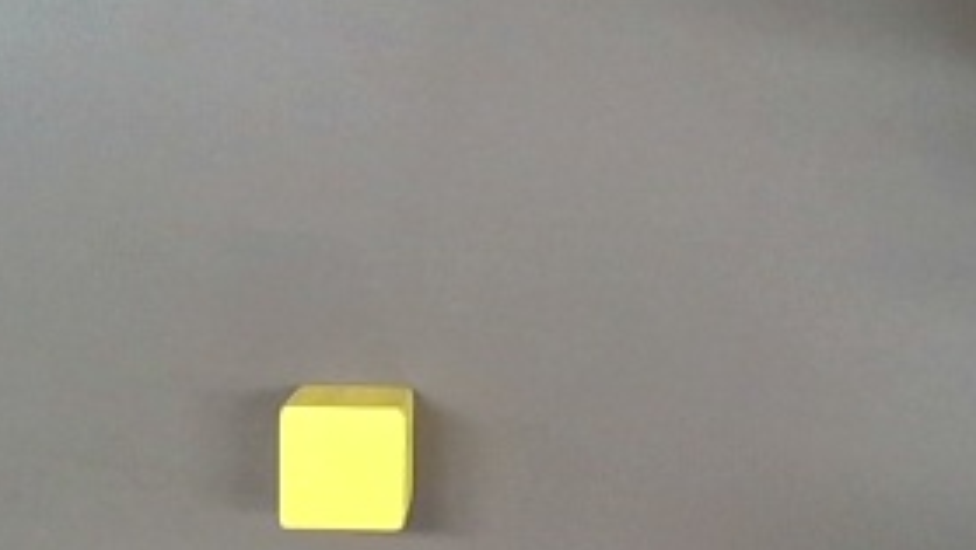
(1) Tell me how wide the block is. [centimeters] Roughly is fine.
Solution: 5 cm
